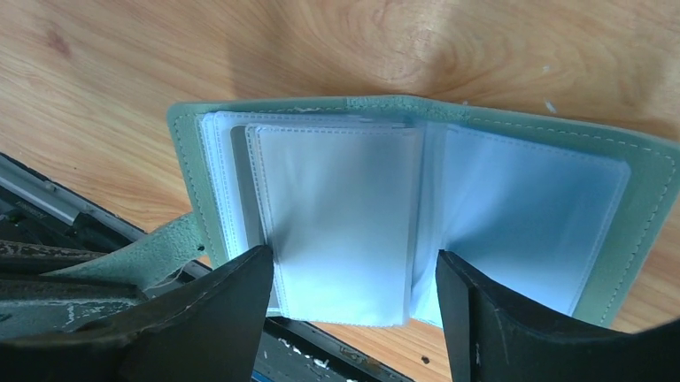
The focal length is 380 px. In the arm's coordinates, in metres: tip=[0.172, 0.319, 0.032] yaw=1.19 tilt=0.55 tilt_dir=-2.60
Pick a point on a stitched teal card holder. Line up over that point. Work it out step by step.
Stitched teal card holder: at (652, 203)
Spot straight below the gripper: (352, 256)
Offset right in the image ≈ 0.091 m
Offset up in the image ≈ 0.036 m
Image right, in the arm's axes = (cos(yaw), sin(yaw)) = (cos(1.19), sin(1.19)) = (0.372, 0.928)
Image up, in the arm's axes = (-sin(yaw), cos(yaw)) = (-0.928, 0.372)
Move = offset right * image right + offset up * image up = 0.091 * (0.372, 0.928) + 0.036 * (-0.928, 0.372) = (0.000, 0.098) m
Goal = tip + move = (0.172, 0.319) + (0.000, 0.098) = (0.172, 0.417) m
Distance to move = sqrt(0.000^2 + 0.098^2) = 0.098 m
Lined up before moving (within 0.02 m)? 0.098 >= 0.02, so no
